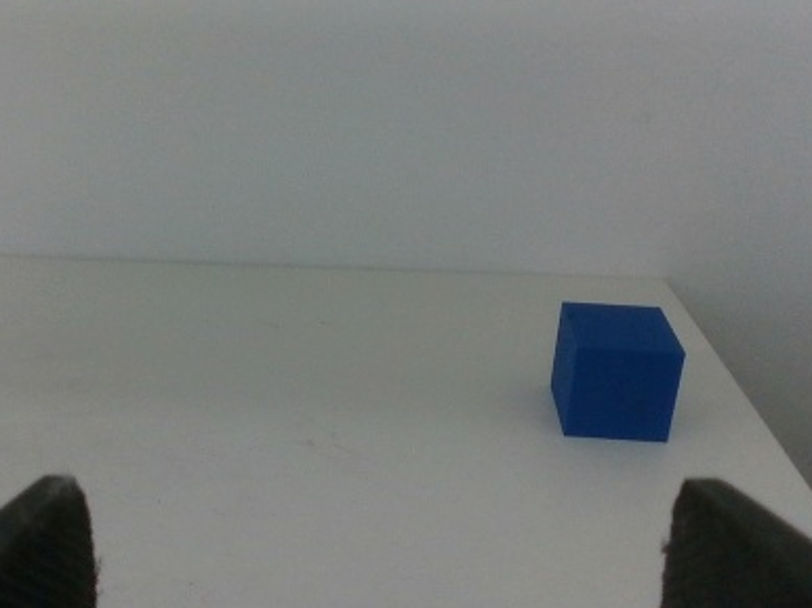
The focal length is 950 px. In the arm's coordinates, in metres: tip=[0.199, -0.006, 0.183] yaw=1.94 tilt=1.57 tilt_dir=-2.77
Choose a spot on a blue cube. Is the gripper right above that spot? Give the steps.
Blue cube: pixel (617, 348)
Going straight down, the gripper lands: below the image
Error right in the image ≈ 0.131 m
Error up in the image ≈ 0.329 m
Image right, in the arm's axes = (cos(yaw), sin(yaw)) = (cos(1.94), sin(1.94)) = (-0.361, 0.933)
Image up, in the arm's axes = (-sin(yaw), cos(yaw)) = (-0.933, -0.361)
Move = error right * image right + error up * image up = 0.131 * (-0.361, 0.933) + 0.329 * (-0.933, -0.361) = (-0.354, 0.003) m
Target = tip + move = (0.199, -0.006) + (-0.354, 0.003) = (-0.155, -0.003) m
Length of the move = sqrt((-0.354)^2 + 0.003^2) = 0.354 m
Lined up (within 0.02 m)? 0.354 >= 0.02, so no
